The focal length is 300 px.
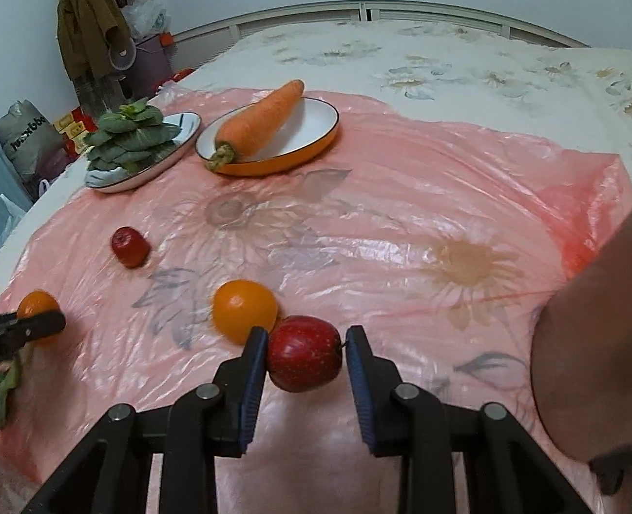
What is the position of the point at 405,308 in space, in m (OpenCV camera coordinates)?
(0.055, 0.032, 0.178)

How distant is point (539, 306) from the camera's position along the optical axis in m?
0.17

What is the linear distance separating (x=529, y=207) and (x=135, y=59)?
210.2 cm

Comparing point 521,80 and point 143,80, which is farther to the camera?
point 143,80

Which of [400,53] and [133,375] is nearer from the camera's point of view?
[133,375]

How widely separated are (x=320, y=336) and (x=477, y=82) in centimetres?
54.1

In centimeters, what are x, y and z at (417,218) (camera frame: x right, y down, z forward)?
(7.9, -3.0, 22.1)

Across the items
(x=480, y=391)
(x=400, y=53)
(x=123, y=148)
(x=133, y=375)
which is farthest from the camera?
(x=400, y=53)

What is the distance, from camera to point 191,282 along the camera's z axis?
0.21 m

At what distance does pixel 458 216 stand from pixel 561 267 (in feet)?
0.33

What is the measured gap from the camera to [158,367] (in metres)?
0.17

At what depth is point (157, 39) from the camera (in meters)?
1.39

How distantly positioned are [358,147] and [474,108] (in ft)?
0.68

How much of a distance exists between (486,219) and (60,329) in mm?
347

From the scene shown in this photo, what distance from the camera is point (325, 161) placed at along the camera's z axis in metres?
0.29

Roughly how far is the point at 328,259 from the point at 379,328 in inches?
2.42

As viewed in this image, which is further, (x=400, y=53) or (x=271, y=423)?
(x=400, y=53)

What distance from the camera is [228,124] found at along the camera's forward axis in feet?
0.92

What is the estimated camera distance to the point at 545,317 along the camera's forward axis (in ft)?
0.53

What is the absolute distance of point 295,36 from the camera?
0.77 meters

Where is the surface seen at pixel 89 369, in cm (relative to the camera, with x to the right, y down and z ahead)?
(-16.7, 8.5, 16.5)

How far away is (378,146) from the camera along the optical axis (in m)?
0.29

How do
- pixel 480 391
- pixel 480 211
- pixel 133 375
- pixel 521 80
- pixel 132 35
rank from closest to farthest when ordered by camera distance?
1. pixel 480 391
2. pixel 133 375
3. pixel 480 211
4. pixel 521 80
5. pixel 132 35
